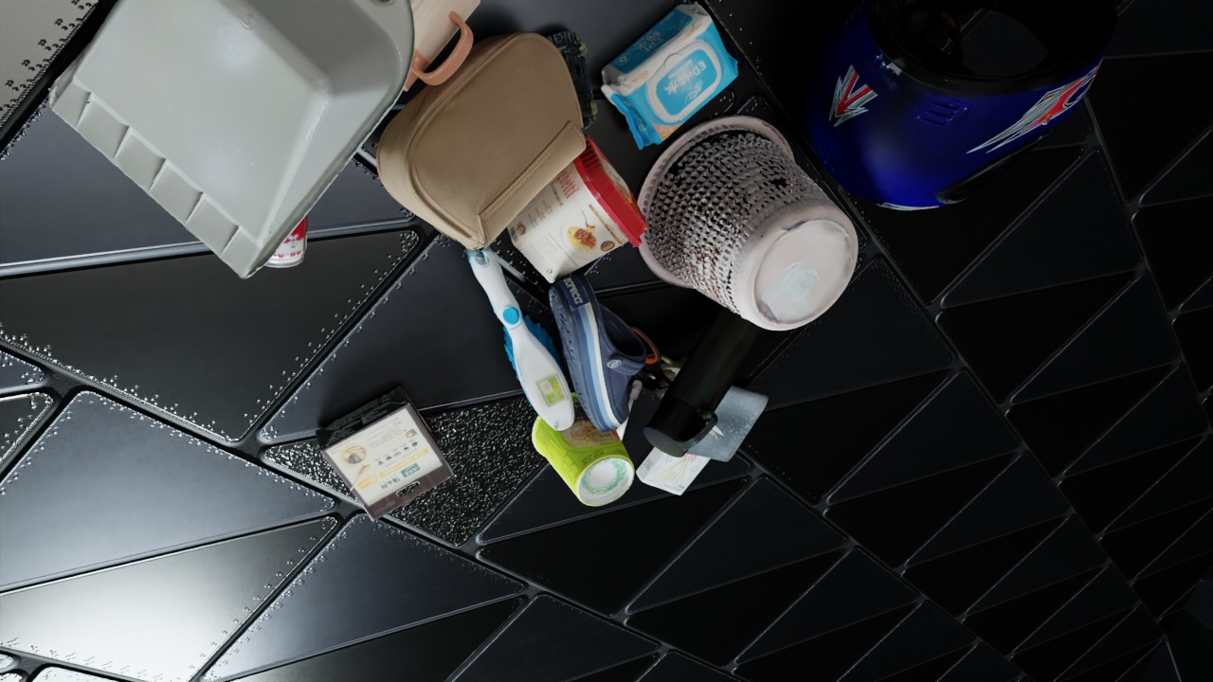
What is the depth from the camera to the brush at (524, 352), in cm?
98.7
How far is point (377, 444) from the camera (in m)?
1.008
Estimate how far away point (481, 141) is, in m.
0.776
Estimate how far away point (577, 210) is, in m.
0.880
